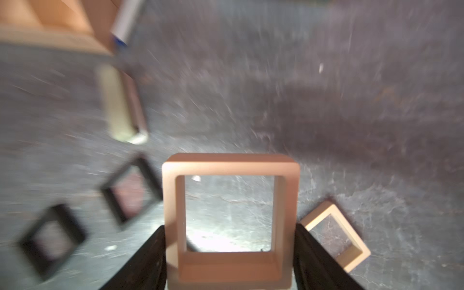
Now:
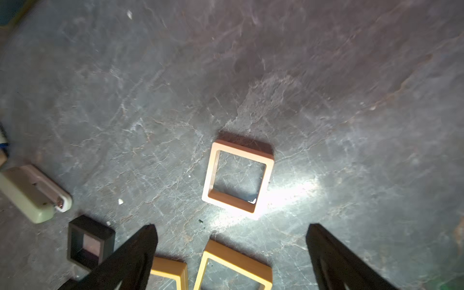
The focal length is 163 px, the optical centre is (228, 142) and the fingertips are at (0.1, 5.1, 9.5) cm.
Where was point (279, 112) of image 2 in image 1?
[382, 218]
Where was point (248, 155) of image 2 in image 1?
[355, 234]
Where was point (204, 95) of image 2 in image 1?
[336, 162]
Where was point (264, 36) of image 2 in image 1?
[403, 164]
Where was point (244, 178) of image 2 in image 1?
[325, 244]
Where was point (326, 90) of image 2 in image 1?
[421, 230]
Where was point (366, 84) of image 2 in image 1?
[447, 246]
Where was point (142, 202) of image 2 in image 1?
[218, 195]
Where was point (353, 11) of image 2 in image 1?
out of view
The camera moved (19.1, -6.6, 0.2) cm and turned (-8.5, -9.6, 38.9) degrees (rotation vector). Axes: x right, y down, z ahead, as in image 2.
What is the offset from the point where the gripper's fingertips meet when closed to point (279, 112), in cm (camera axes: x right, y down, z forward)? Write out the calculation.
Same point in image 1: (382, 218)
Lens distortion: small
Without the rotation = (382, 218) rotated by (8.5, 9.6, -38.9) degrees = (451, 61)
Parallax in x = 451 - 279 = 172 px
Pixels from centre = 451 - 228 = 223 px
Depth = (focal length × move right - pixels from centre × move ahead) / parallax = (163 × 19.1 - 223 × 0.2) / 172 = (3113.3 - 44.6) / 172 = 3068.7 / 172 = 17.8 cm
Right of the camera ≈ 5.6 cm
Down from the camera ≈ -3.1 cm
From the fingertips = (right, down, depth) - fingertips = (5.6, -3.1, 17.8) - (0.1, 5.1, 9.5) = (5.5, -8.2, 8.3) cm
Is that point where the fingertips would close? no
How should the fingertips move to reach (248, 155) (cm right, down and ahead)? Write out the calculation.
Same point in image 1: (355, 234)
Lens distortion: small
Without the rotation = (355, 234) rotated by (8.5, 9.6, -38.9) degrees = (428, 98)
Parallax in x = 428 - 248 = 180 px
Pixels from centre = 428 - 228 = 200 px
Depth = (focal length × move right - pixels from centre × move ahead) / parallax = (163 × 19.1 - 200 × 0.2) / 180 = (3113.3 - 40) / 180 = 3073.3 / 180 = 17.1 cm
Right of the camera ≈ 2.1 cm
Down from the camera ≈ 1.2 cm
From the fingertips = (right, down, depth) - fingertips = (2.1, 1.2, 17.1) - (0.1, 5.1, 9.5) = (2.0, -3.9, 7.6) cm
Is that point where the fingertips would close? no
